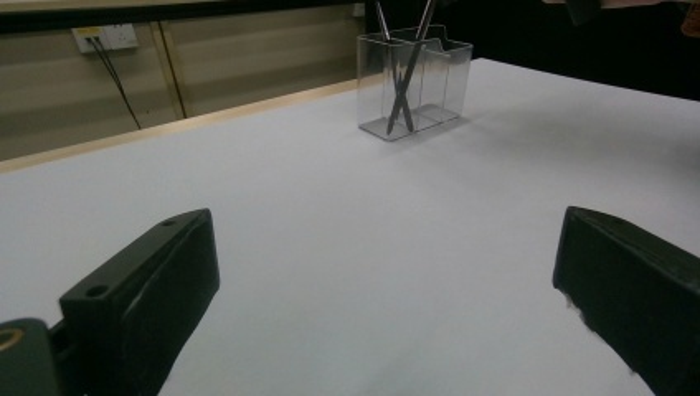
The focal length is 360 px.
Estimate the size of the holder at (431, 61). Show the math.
Real size ≈ 12.2 cm
Edges: (414, 28), (414, 132)
Apparent size = 132 - 28 = 104 px
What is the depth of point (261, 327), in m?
0.20
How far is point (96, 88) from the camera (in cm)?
121.2
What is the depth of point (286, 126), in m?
0.43
